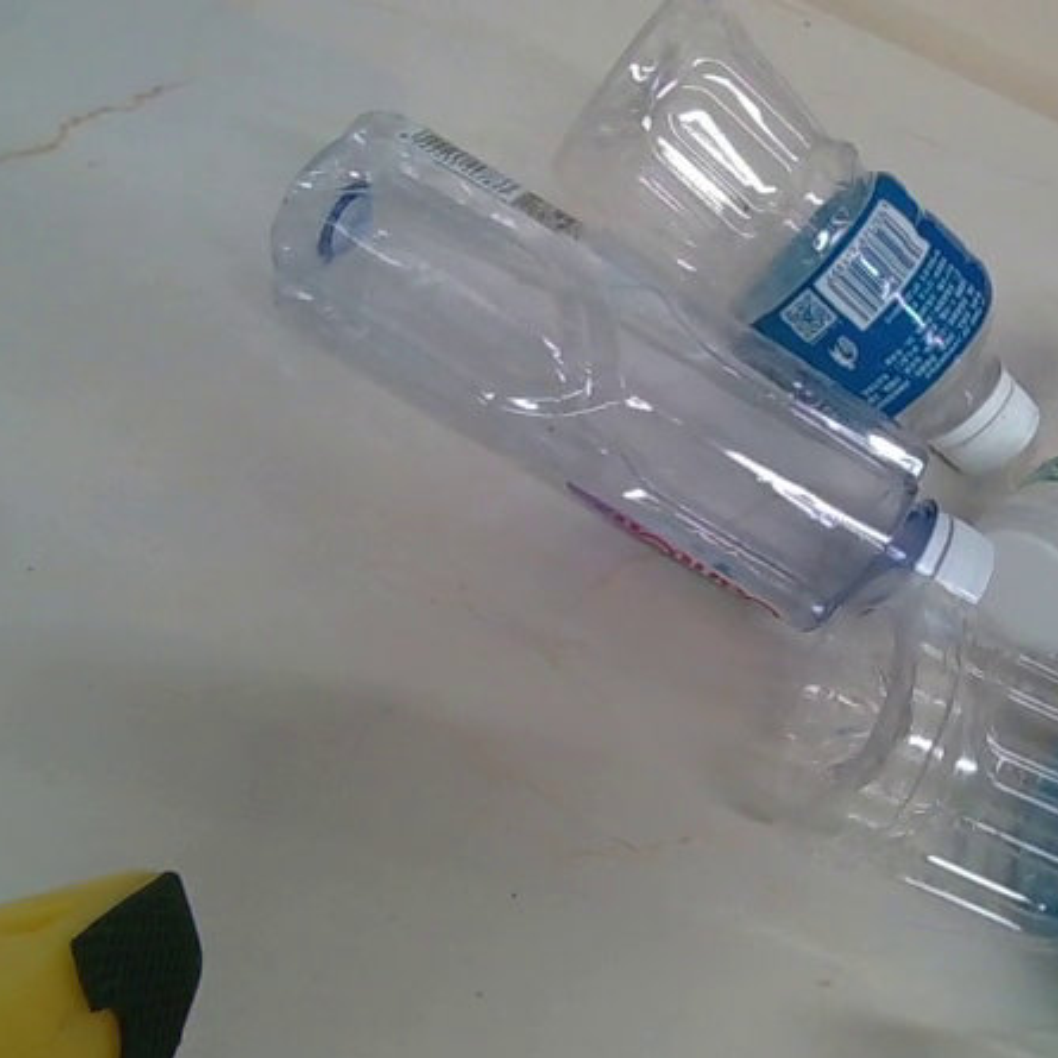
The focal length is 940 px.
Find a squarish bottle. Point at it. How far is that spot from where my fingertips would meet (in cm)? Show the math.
Where the fingertips would meet: pixel (656, 917), depth ~ 9.4 cm
Squarish bottle: pixel (700, 172), depth ~ 24.0 cm
Forward = object depth - fingertip depth = 24.0 - 9.4 = 14.6 cm
Right of the fingertips ~ 1.4 cm
Down from the fingertips ~ -13.7 cm
Straight-line distance = sqrt(forward**2 + right**2 + down**2) = sqrt(14.6**2 + 1.4**2 + (-13.7)**2) = 20.1 cm
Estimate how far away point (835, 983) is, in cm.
20.1
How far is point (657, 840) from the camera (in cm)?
20.4
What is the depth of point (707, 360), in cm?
21.4
